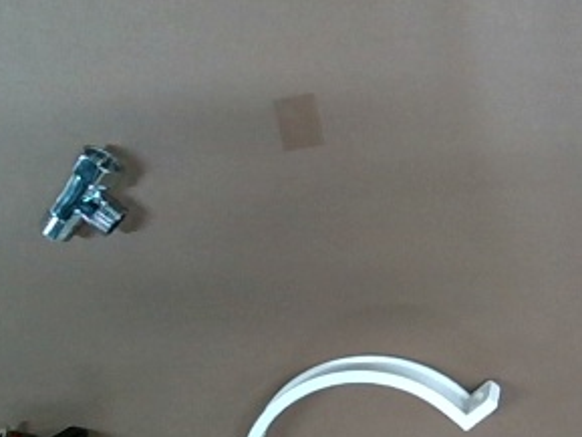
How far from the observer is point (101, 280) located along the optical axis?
0.493 meters

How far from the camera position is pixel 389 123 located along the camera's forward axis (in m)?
0.431

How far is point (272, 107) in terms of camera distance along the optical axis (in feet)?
1.460

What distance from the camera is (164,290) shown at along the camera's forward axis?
0.486 metres

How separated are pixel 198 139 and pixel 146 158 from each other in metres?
0.033

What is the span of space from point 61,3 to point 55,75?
0.040 m

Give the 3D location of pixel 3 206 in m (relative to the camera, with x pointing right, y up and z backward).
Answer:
(-0.166, 0.007, -0.497)

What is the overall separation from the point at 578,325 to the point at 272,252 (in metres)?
0.183

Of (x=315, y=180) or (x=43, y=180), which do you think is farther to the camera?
(x=43, y=180)

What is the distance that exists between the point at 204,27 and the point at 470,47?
0.146 meters

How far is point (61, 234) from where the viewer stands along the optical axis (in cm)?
47.8

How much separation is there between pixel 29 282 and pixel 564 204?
32.2 cm

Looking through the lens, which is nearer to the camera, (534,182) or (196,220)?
(534,182)

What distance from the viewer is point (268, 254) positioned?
0.465 m

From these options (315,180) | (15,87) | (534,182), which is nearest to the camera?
(534,182)

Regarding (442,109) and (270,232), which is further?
(270,232)

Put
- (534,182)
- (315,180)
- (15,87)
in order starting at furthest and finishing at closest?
(15,87), (315,180), (534,182)

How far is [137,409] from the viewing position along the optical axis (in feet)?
1.666

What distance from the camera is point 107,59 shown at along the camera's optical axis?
46.1cm

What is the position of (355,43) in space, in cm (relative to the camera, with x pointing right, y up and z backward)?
(3.6, 9.5, -42.6)

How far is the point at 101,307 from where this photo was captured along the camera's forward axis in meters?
0.497

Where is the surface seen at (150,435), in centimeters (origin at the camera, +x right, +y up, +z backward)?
(-8.6, -13.7, -51.0)

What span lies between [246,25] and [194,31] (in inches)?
1.17
